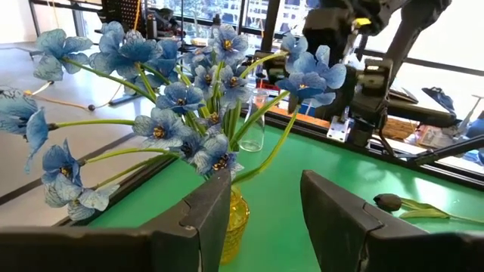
(1) Determine the lateral and vertical displacement of the end effector required to align it with the blue flower stem at pixel (152, 70) in the gripper frame. Say it as you would aloud.
Solution: eight centimetres to the left, then four centimetres up
(2) From the wrist camera's point of view, how high or low is the vase at pixel (239, 207) relative to the gripper's aim? Say it as you would aloud.
Solution: thirteen centimetres down
(3) Work out how far the vase at pixel (239, 207) is from the camera's viewpoint. Say it as you would aloud.
Solution: thirty-one centimetres
(4) Along the approach vector, what's the offset from the TCP to the blue flower stem at pixel (152, 70)? Say it as you would aloud.
Solution: eight centimetres
(5) Operator check: the vase at pixel (239, 207) left or right of TCP?
Solution: left
